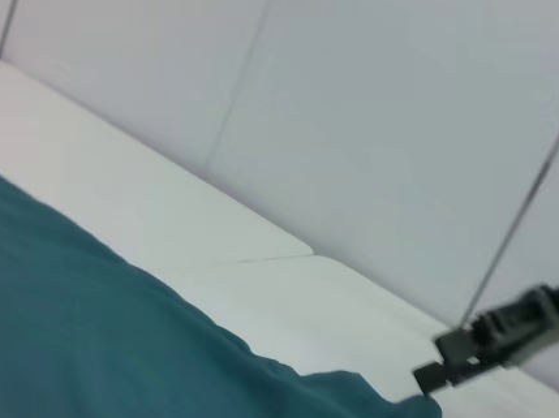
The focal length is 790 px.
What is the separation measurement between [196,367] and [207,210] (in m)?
0.38

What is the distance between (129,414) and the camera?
17.04 inches

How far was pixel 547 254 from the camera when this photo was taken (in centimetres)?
81.0

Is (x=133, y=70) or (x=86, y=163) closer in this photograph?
(x=86, y=163)

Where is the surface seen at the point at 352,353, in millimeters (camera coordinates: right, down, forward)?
(61, 121, 659)

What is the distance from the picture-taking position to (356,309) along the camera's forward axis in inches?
30.56

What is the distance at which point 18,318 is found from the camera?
482mm

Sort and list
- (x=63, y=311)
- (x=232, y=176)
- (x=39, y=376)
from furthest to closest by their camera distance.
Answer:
(x=232, y=176), (x=63, y=311), (x=39, y=376)

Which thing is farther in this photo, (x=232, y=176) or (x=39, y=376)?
(x=232, y=176)

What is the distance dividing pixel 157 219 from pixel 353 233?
0.25 meters

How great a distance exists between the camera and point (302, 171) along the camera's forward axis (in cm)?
93.8

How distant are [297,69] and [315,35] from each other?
4.3 cm

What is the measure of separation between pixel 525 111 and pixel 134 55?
50.2cm

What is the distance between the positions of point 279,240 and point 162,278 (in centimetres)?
26.9

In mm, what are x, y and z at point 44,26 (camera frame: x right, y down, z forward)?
(-320, -248, 1107)

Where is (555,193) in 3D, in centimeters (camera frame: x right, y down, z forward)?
(27.7, -1.5, 80.3)

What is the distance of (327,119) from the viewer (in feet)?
3.00

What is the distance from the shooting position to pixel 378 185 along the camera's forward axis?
89.1 cm

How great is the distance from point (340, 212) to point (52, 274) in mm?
428

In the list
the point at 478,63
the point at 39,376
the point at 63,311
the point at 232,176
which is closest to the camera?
the point at 39,376

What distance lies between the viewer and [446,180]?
85.4cm

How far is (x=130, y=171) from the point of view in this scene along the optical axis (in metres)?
0.90

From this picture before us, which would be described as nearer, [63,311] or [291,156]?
[63,311]
